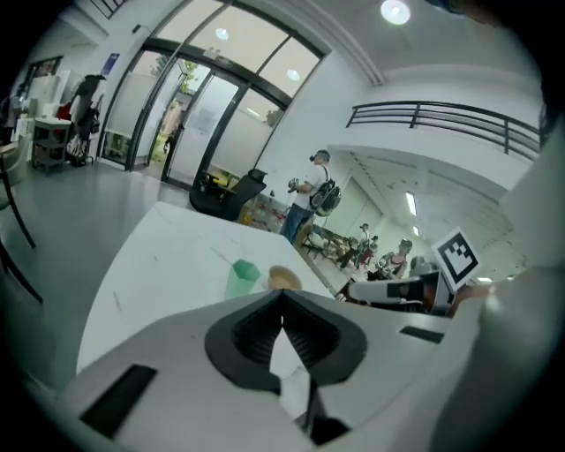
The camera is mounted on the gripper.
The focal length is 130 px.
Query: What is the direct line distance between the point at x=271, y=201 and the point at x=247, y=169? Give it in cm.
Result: 92.4
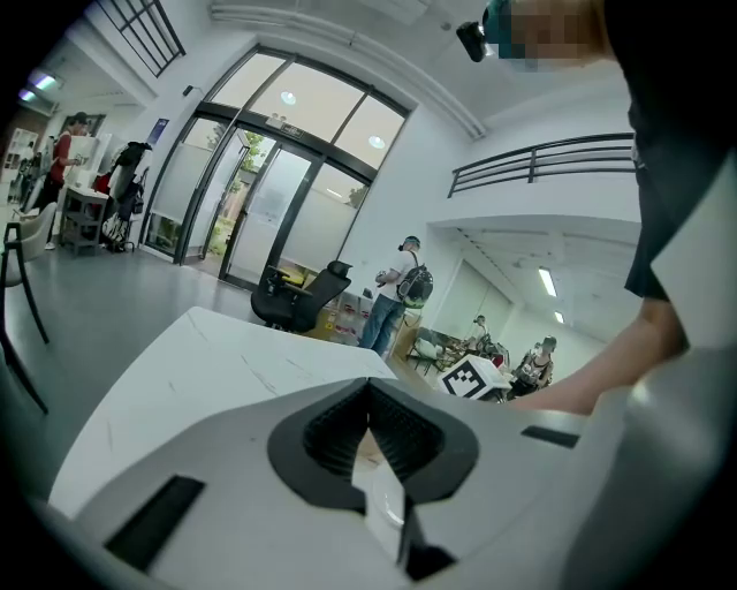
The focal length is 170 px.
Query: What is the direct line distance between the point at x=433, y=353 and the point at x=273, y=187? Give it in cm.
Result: 401.6
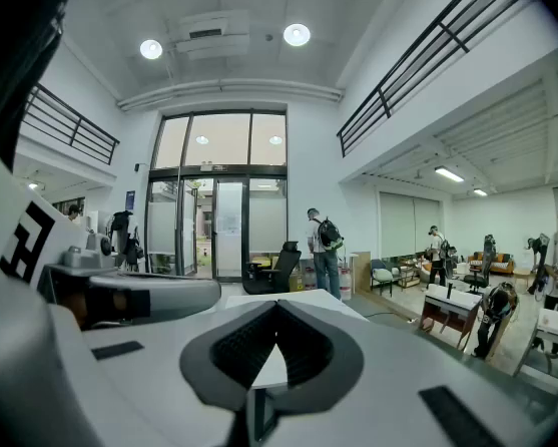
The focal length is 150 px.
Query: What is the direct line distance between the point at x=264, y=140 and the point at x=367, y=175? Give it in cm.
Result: 272.0
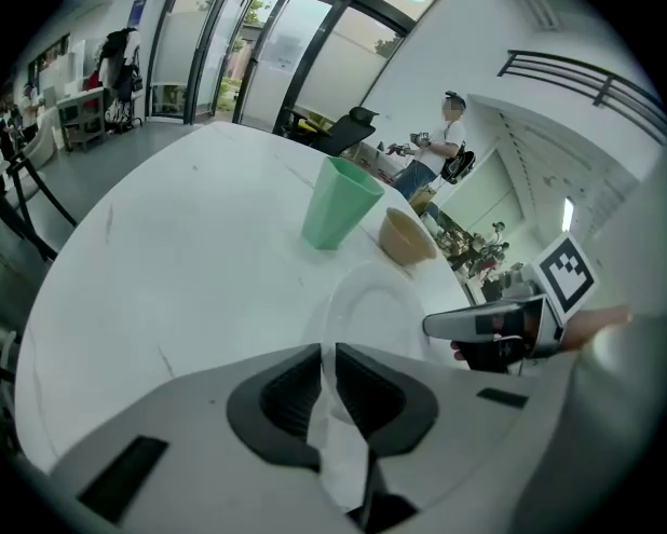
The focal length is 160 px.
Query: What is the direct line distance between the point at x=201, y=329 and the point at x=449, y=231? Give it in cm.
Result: 469.9
